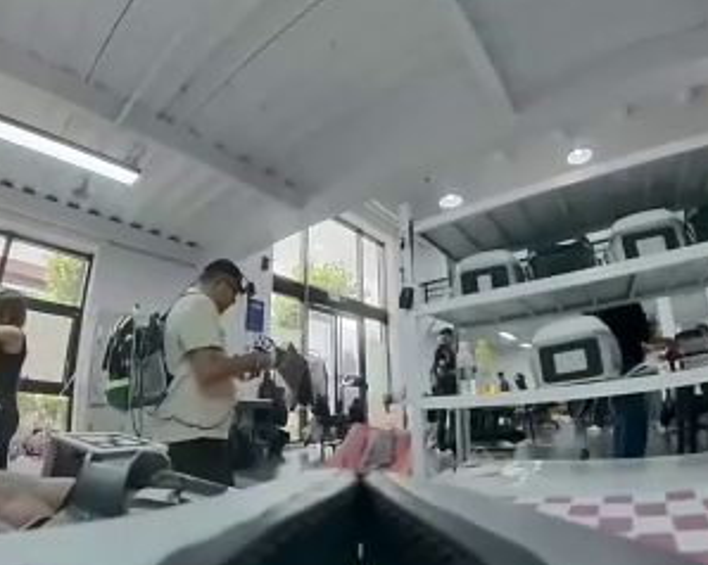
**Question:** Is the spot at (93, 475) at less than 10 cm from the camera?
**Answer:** no

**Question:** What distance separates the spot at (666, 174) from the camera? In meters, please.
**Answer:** around 1.279 m

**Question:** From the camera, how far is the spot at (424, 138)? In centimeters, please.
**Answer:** around 265.3 cm

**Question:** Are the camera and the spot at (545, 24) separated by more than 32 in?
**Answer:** yes

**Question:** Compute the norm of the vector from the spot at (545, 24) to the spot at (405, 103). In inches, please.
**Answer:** around 41.7 in

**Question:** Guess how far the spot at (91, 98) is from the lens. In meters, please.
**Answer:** around 2.060 m

